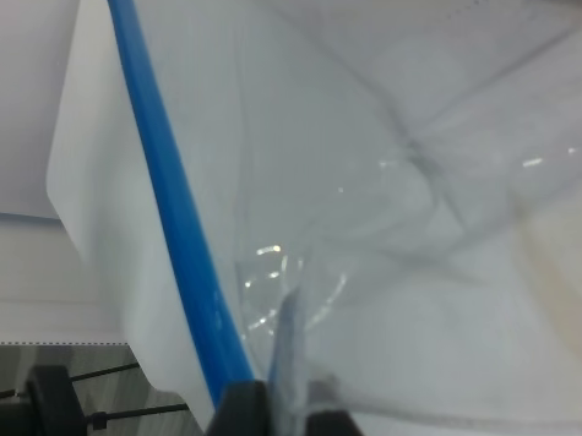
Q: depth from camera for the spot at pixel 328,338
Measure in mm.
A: 360 mm
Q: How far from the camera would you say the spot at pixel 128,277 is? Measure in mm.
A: 587 mm
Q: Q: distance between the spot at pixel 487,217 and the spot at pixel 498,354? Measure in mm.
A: 53 mm
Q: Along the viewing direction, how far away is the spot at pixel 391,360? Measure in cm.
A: 32.6 cm
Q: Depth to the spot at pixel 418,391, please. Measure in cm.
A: 31.1 cm
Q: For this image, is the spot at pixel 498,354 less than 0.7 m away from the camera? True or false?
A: true
